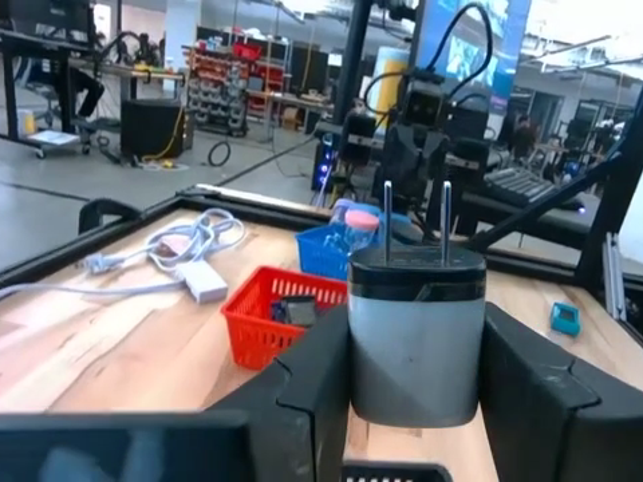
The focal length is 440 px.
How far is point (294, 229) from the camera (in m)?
0.761
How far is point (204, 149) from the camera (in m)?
5.132
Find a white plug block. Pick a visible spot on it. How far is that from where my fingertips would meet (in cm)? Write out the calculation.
Where the fingertips would meet: at (412, 320), depth ≈ 11.0 cm
White plug block: at (417, 351), depth ≈ 8.3 cm
Ahead = object depth - fingertip depth = 8.3 - 11.0 = -2.7 cm
Right of the fingertips ≈ -0.1 cm
Down from the fingertips ≈ 0.1 cm
Straight-line distance = √(ahead² + right² + down²) = √((-2.7)² + (-0.1)² + 0.1²) = 2.7 cm
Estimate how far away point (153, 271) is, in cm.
52.3
